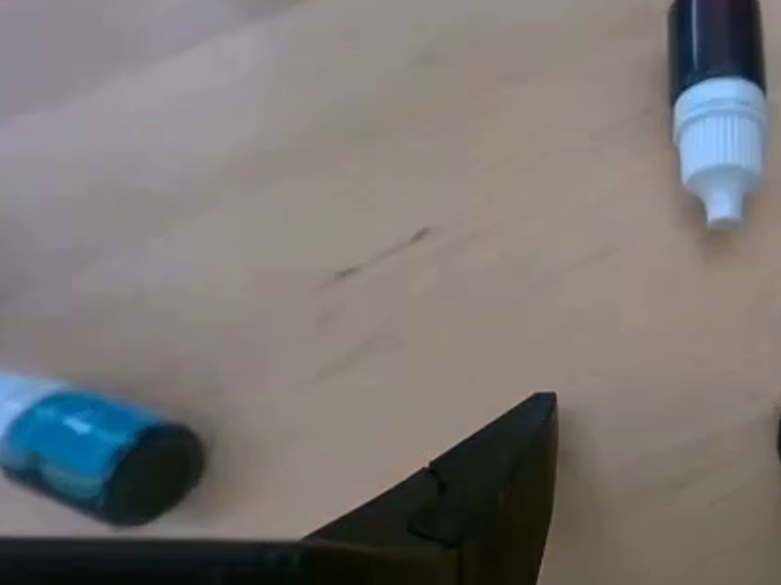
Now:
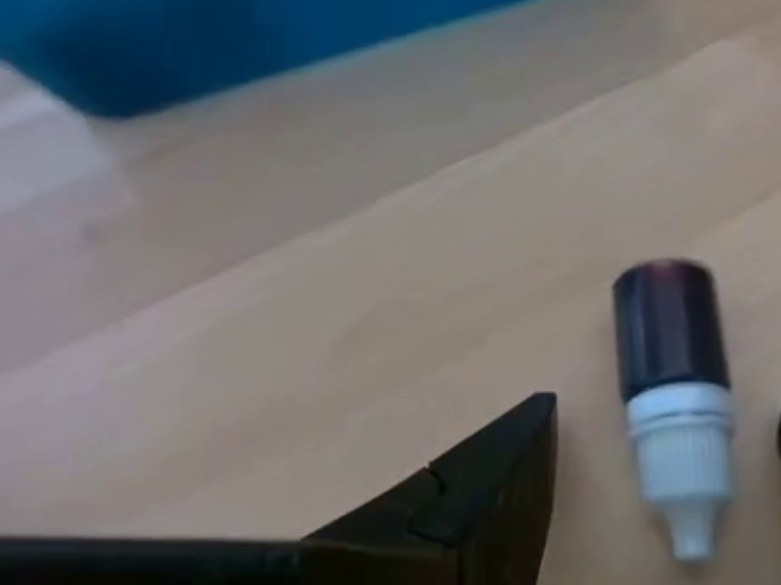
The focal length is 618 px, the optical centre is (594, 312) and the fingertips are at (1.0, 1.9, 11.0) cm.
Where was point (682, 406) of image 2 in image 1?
[723, 95]
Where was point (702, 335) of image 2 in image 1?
[744, 43]
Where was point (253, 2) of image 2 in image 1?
out of view
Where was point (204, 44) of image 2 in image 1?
out of view
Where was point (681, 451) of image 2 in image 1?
[720, 131]
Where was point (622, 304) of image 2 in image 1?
[676, 22]
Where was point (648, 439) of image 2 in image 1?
[691, 126]
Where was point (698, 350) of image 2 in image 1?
[740, 55]
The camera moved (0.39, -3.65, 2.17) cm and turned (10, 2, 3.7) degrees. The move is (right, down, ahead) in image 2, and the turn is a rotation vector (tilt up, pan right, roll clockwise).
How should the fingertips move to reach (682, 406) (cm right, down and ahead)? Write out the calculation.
Same point in image 1: (723, 95)
Lens distortion: small
Without the rotation = (723, 95) rotated by (-10, -2, -3.7) degrees = (685, 204)
Disparity in y = 204 - 406 = -202 px
Pixels from centre = 204 - 312 = -108 px
Depth = (focal length · move down - pixels from centre · move ahead) / disparity = (618 · (-3.65) - (-108) · 2.17) / (-202) = (-2255.7 - (-234.36)) / (-202) = -2021.34 / (-202) = 10.0 cm
Right of the camera = (x - centre x) · depth / focal length = (682 - 594) · 10.0 / 618 = 1.4 cm
Down from the camera = (y - centre y) · depth / focal length = (406 - 312) · 10.0 / 618 = 1.5 cm
Offset = (right, down, depth) - fingertips = (1.4, 1.5, 10.0) - (1.0, 1.9, 11.0) = (0.4, -0.4, -1.0) cm
Between the fingers? yes
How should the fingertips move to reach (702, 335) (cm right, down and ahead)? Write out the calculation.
Same point in image 1: (744, 43)
Lens distortion: small
Without the rotation = (744, 43) rotated by (-10, -2, -3.7) degrees = (700, 157)
Disparity in y = 157 - 335 = -178 px
Pixels from centre = 157 - 312 = -155 px
Depth = (focal length · move down - pixels from centre · move ahead) / disparity = (618 · (-3.65) - (-155) · 2.17) / (-178) = (-2255.7 - (-336.35)) / (-178) = -1919.35 / (-178) = 10.8 cm
Right of the camera = (x - centre x) · depth / focal length = (702 - 594) · 10.8 / 618 = 1.9 cm
Down from the camera = (y - centre y) · depth / focal length = (335 - 312) · 10.8 / 618 = 0.4 cm
Offset = (right, down, depth) - fingertips = (1.9, 0.4, 10.8) - (1.0, 1.9, 11.0) = (0.9, -1.5, -0.2) cm
Between the fingers? maybe
